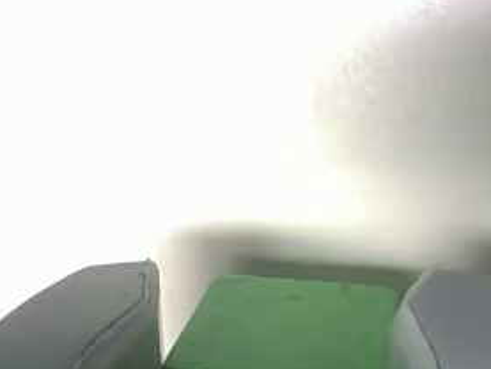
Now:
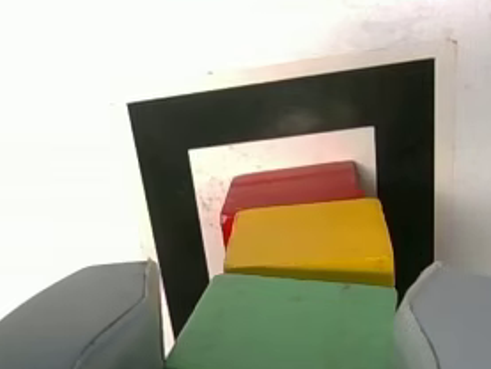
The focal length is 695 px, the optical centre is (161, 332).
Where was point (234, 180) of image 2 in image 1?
out of view
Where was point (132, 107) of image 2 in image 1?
out of view
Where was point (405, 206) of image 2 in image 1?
out of view
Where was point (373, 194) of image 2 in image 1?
out of view
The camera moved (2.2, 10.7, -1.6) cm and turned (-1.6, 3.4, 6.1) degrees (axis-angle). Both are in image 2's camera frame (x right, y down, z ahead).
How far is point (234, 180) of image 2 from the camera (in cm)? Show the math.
In image 1: out of view, so can't triangulate
Depth by eye ≈ 23.3 cm
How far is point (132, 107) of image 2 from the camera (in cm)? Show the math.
In image 1: out of view, so can't triangulate
Depth by eye ≈ 23.3 cm
